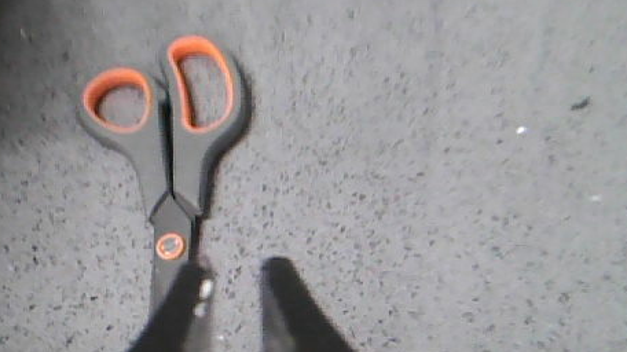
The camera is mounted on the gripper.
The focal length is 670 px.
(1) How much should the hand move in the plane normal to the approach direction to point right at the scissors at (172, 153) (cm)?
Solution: 2.5cm to the left, 4.2cm down.
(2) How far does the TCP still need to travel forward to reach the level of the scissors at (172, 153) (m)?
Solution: 0.168m.
